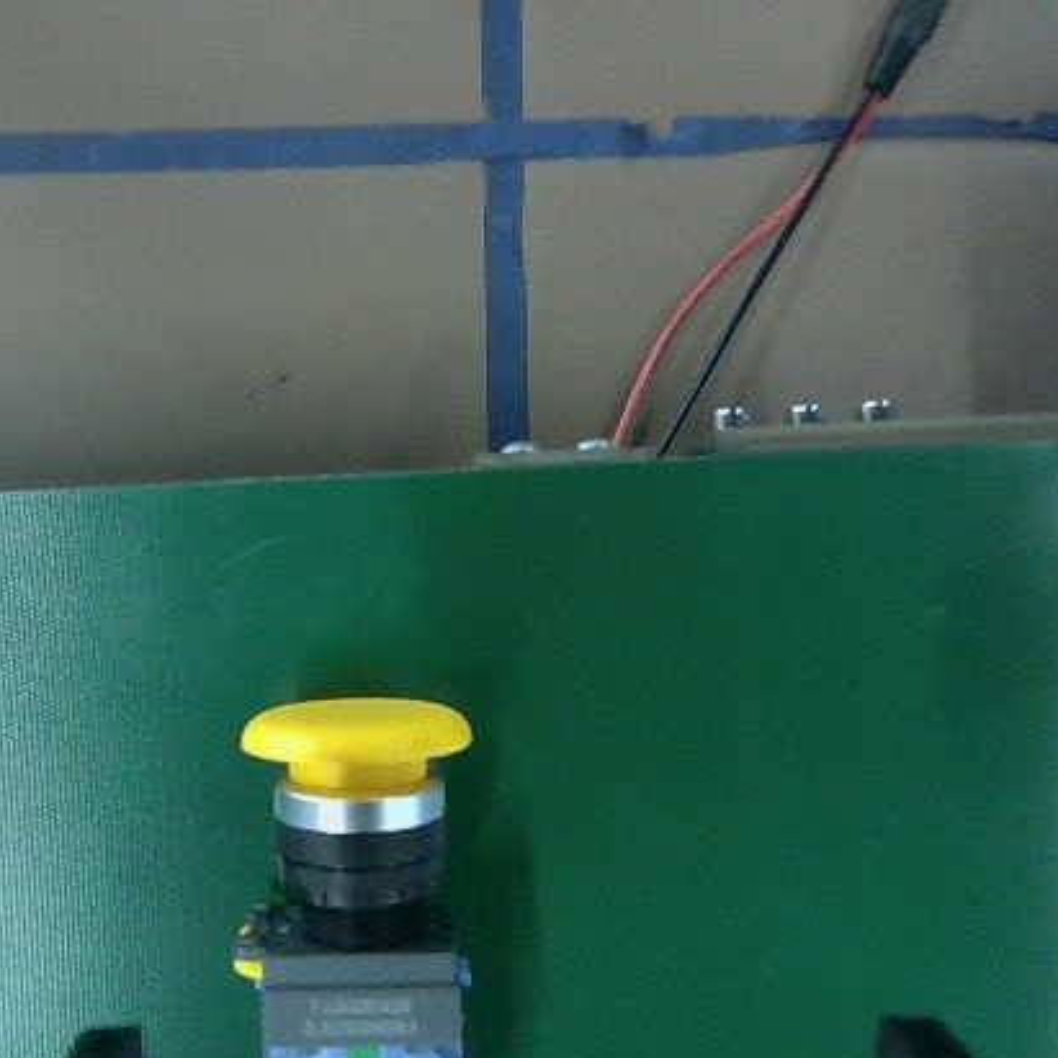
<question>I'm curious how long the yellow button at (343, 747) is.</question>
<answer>0.04 m</answer>
